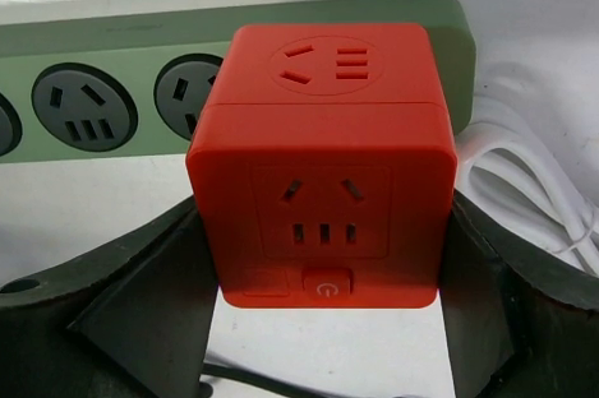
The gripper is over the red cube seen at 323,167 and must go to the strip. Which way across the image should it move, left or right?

left

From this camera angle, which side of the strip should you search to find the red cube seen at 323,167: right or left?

right

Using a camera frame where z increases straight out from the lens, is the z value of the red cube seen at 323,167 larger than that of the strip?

no

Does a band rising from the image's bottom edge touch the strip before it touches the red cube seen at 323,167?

no

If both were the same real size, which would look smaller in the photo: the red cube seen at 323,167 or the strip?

the strip

